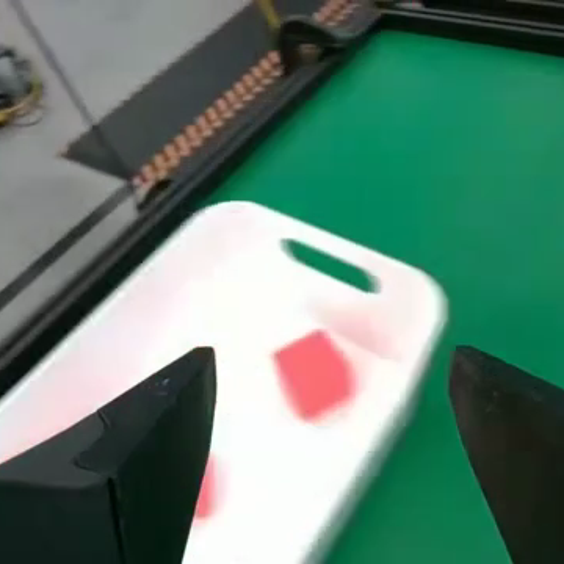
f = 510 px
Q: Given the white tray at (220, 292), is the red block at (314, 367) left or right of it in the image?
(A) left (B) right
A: (B) right
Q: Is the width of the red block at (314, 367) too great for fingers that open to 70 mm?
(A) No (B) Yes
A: (A) No
